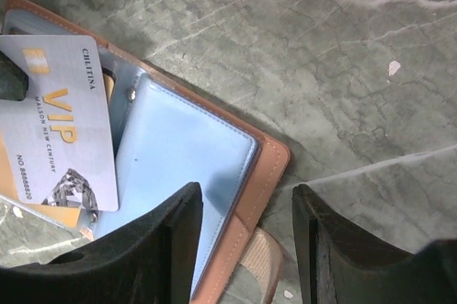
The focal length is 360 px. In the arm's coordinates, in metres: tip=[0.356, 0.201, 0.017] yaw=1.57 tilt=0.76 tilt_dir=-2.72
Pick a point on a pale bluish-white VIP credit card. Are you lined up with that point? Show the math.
Pale bluish-white VIP credit card: at (56, 130)
Where the gripper would land if lowered vertically: (254, 186)
Offset right in the image ≈ -0.094 m
Offset up in the image ≈ 0.019 m
Image right, in the arm's axes = (cos(yaw), sin(yaw)) = (cos(1.57), sin(1.57)) = (0.001, 1.000)
Image up, in the arm's axes = (-sin(yaw), cos(yaw)) = (-1.000, 0.001)
Move = offset right × image right + offset up × image up = -0.094 × (0.001, 1.000) + 0.019 × (-1.000, 0.001) = (-0.019, -0.094) m
Goal = tip + move = (0.356, 0.201) + (-0.019, -0.094) = (0.337, 0.107) m
Length of the move = √((-0.019)² + (-0.094)²) = 0.096 m
Lined up (within 0.02 m)? 0.096 ≥ 0.02, so no
